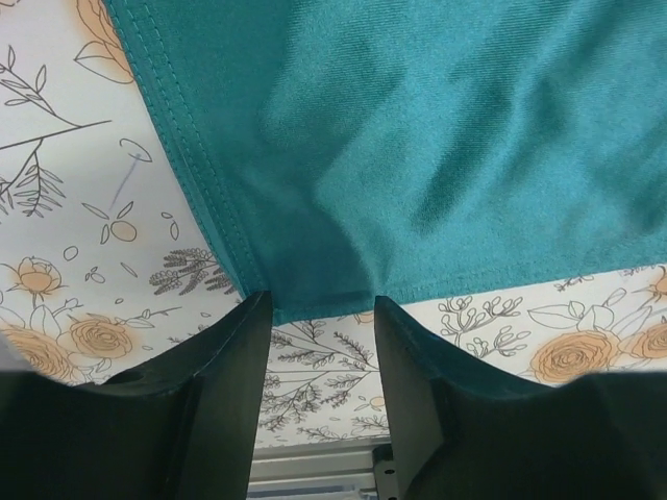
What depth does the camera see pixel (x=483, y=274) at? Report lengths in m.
0.159m
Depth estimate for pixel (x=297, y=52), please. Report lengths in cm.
11.3cm
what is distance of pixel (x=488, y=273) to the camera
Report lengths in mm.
158mm
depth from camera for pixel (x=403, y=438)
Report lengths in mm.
89mm
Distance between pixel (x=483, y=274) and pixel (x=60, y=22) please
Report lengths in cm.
15.8cm
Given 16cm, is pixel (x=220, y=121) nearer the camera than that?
Yes
